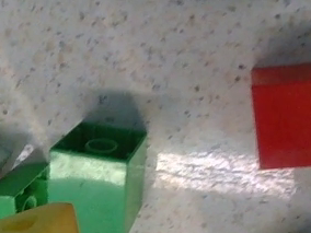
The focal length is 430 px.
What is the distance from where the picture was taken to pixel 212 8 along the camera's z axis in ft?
0.563

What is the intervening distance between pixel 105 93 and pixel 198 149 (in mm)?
48

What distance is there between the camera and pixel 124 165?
0.167 metres

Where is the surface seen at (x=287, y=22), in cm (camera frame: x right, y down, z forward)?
(5.3, -3.8, 16.7)

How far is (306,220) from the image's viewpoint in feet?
0.629

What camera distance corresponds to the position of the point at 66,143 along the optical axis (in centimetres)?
18.0

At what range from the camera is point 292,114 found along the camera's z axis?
0.482 feet

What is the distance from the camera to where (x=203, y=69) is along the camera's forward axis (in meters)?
0.181

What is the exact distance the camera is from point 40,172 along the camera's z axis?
204 millimetres

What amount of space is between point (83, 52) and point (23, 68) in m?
0.030

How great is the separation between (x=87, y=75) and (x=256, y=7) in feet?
0.262

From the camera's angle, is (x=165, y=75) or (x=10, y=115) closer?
(x=165, y=75)

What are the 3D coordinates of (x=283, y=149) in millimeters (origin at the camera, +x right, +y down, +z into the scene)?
(46, 12, 151)

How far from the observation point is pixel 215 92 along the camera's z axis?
18.3 cm

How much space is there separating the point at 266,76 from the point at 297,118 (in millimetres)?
21

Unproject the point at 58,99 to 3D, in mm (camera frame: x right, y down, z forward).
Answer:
(-44, -8, 200)

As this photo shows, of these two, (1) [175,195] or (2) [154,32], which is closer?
(2) [154,32]

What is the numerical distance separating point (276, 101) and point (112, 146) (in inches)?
2.86

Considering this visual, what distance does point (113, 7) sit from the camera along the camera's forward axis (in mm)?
181
